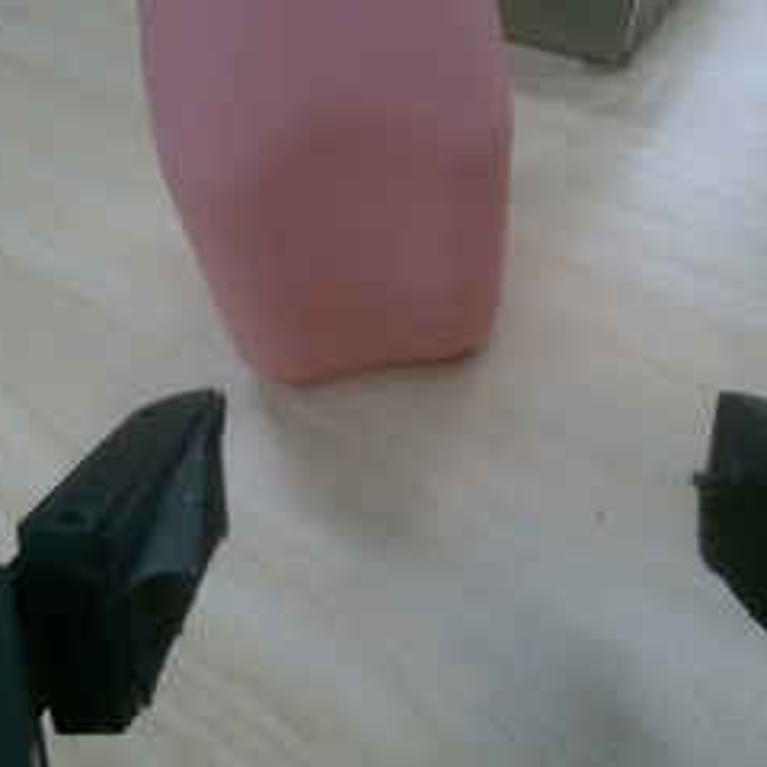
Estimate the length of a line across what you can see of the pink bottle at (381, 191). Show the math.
Real size ≈ 6.4 cm
Edges: (174, 191), (506, 191)
Apparent size = 506 - 174 = 332 px
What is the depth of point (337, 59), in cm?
11.0
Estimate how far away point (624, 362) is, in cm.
17.9
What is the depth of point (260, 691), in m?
0.139
